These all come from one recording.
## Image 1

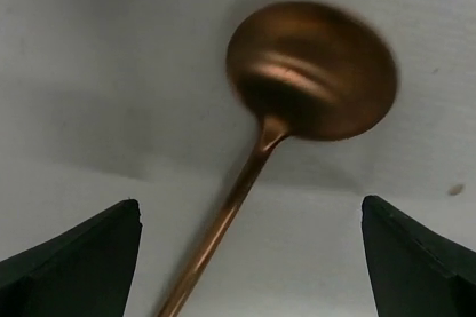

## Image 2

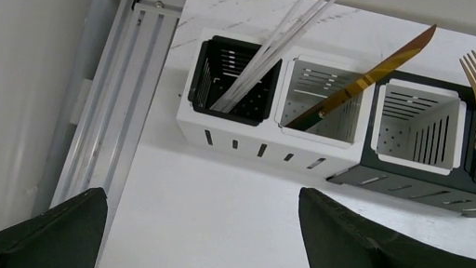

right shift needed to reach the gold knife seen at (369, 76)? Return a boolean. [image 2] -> true
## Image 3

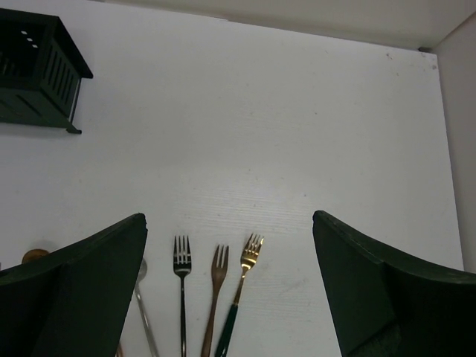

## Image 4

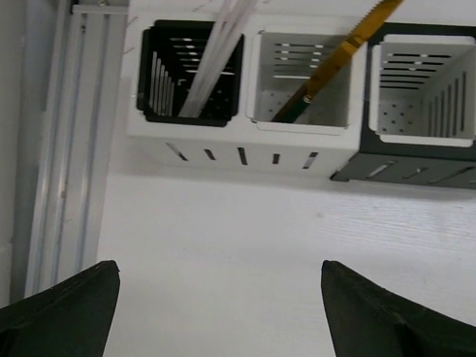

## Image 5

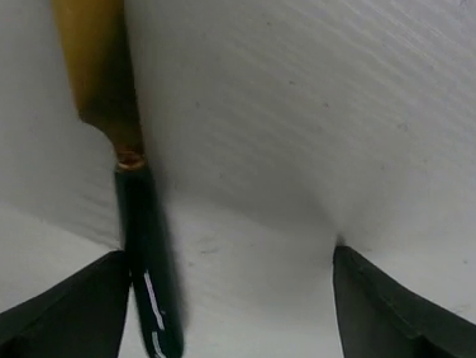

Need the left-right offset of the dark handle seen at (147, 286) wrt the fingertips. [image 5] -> left 2.5 cm
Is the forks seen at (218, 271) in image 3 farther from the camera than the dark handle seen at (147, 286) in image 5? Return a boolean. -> true
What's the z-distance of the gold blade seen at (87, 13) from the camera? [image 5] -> 10.2 cm
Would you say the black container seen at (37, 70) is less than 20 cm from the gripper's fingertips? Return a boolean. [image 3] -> false
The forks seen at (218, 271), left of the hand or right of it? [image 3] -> left
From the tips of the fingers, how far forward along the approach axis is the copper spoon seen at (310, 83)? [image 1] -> 1.7 cm
